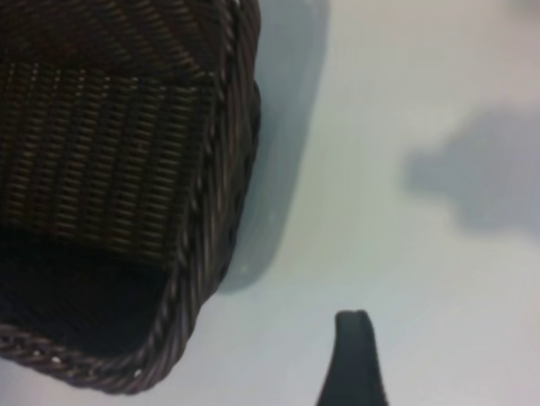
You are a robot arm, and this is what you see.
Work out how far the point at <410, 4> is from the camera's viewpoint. 33.6 cm
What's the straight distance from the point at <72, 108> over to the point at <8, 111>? 5.9 cm
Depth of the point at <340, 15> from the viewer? 35.0 cm
